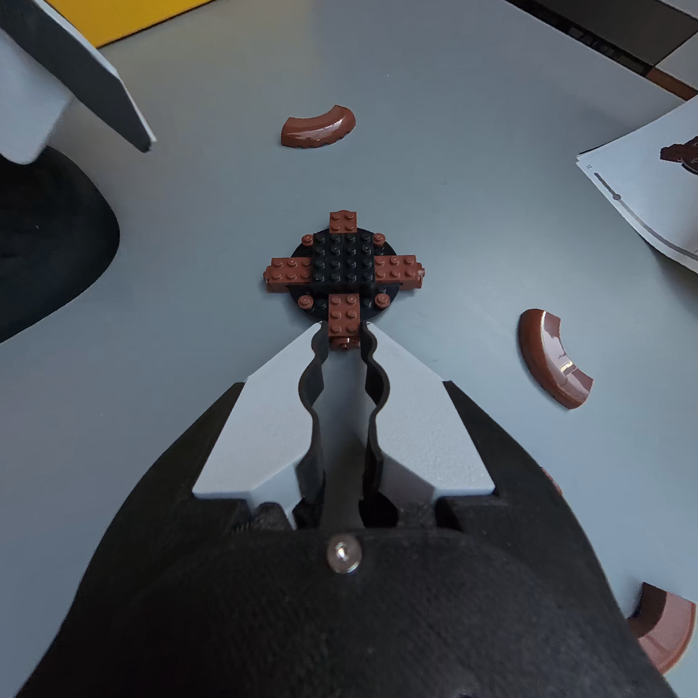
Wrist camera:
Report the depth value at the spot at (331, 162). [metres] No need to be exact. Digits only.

0.20

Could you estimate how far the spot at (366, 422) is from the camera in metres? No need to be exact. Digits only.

0.15

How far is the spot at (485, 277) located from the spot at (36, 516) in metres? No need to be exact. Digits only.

0.25

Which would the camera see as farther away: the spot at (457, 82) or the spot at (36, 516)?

spot at (457, 82)

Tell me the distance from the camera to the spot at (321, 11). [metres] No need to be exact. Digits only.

0.26

